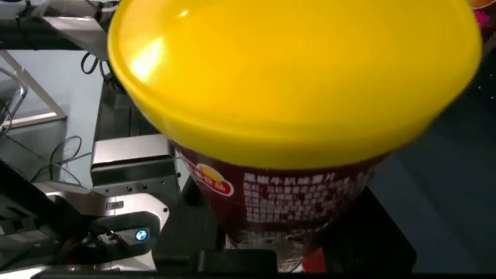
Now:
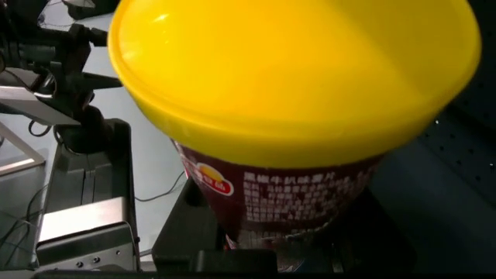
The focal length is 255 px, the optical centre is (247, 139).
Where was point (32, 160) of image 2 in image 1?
[55, 114]
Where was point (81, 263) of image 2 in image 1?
[130, 188]
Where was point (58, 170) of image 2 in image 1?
[106, 106]
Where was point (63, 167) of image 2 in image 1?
[111, 103]
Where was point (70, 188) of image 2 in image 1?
[117, 122]
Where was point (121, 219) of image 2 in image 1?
[165, 153]
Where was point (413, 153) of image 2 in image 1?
[462, 103]
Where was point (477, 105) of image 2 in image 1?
out of view
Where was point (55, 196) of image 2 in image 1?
[104, 127]
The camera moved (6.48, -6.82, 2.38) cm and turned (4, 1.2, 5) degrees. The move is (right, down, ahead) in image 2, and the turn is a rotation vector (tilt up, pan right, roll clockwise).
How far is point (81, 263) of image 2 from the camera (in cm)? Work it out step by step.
Match in image 1: (130, 188)
Lens distortion: small
Without the rotation = (130, 188) rotated by (-4, -1.2, -5) degrees = (127, 218)
Disparity in x = 127 − 81 = 46 px
Pixels from centre = 127 − 247 = -120 px
Depth = (focal length × move right − pixels from centre × move ahead) ÷ disparity = (255 × 6.48 − (-120) × 2.38) ÷ 46 = (1652.4 − (-285.6)) ÷ 46 = 1938 ÷ 46 = 42.1 cm
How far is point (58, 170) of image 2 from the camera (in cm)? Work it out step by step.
Match in image 1: (106, 106)
Lens distortion: small
Without the rotation = (106, 106) rotated by (-4, -1.2, -5) degrees = (98, 136)
Disparity in x = 98 − 58 = 40 px
Pixels from centre = 98 − 247 = -149 px
Depth = (focal length × move right − pixels from centre × move ahead) ÷ disparity = (255 × 6.48 − (-149) × 2.38) ÷ 40 = (1652.4 − (-354.62)) ÷ 40 = 2007.02 ÷ 40 = 50.2 cm
